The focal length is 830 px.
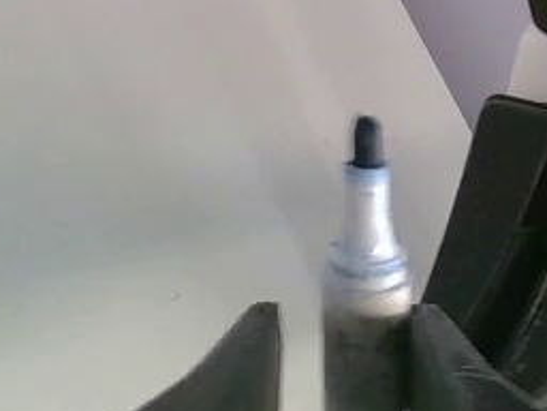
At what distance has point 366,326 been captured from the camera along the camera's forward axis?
0.424ft

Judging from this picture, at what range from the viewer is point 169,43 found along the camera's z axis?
571 millimetres

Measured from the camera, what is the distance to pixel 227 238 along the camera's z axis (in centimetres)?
52.3

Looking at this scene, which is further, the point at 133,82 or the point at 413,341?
the point at 133,82

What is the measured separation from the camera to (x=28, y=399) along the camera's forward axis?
391 mm

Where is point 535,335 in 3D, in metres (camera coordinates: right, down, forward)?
(0.055, 0.027, 0.171)

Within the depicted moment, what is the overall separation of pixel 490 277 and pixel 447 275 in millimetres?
10

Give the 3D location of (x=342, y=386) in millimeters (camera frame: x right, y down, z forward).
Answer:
(11, 29, 134)

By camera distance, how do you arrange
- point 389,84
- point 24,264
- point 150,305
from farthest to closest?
point 389,84 → point 150,305 → point 24,264

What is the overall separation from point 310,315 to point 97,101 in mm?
189

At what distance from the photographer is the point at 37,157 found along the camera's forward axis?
17.93 inches

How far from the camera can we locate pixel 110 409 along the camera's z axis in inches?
16.36

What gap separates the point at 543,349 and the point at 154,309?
0.32 m

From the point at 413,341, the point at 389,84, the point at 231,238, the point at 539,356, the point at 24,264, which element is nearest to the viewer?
the point at 413,341

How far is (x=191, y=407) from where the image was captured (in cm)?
9.6

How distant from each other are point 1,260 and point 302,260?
21.2 cm

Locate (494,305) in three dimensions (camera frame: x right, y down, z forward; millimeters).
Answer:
(50, 23, 185)

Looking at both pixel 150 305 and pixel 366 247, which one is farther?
pixel 150 305

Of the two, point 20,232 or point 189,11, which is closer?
point 20,232

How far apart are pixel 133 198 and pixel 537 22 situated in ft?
1.04

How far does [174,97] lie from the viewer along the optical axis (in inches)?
21.68

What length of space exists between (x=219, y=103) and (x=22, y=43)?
5.57 inches

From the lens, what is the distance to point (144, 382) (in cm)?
43.7
